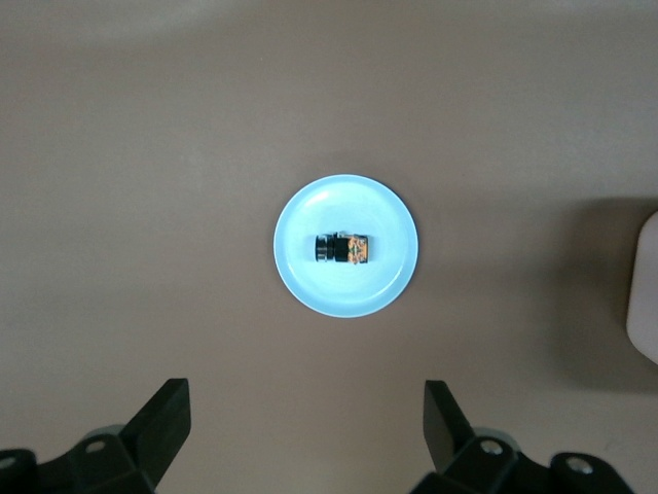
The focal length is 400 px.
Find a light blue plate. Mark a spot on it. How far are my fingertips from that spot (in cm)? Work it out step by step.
Where the fingertips would meet: pixel (307, 402), depth ≈ 16.4 cm
Light blue plate: pixel (336, 203), depth ≈ 51.7 cm
Ahead = object depth − fingertip depth = 51.7 − 16.4 = 35.3 cm
Right of the fingertips ≈ 1.6 cm
Down from the fingertips ≈ -12.4 cm
Total distance = √(ahead² + right² + down²) = √(35.3² + 1.6² + (-12.4)²) = 37.4 cm
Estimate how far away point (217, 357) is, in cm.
57.5
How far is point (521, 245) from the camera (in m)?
0.51
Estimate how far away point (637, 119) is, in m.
0.47
